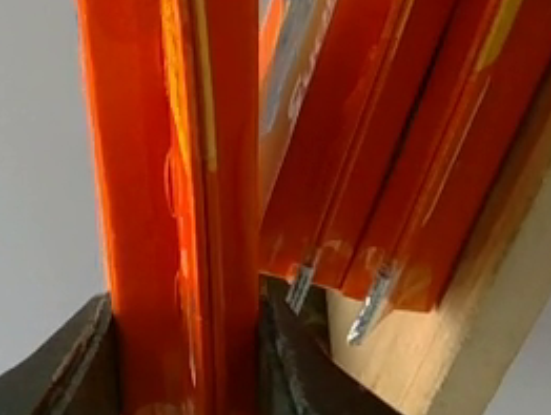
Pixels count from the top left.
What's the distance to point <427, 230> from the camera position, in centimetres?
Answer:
19.5
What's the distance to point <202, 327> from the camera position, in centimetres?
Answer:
12.0
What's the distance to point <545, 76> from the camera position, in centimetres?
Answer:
18.0
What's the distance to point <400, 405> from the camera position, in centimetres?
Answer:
22.6
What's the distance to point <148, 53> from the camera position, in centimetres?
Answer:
10.6
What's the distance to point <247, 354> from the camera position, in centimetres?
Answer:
12.7
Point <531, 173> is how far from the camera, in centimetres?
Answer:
18.1
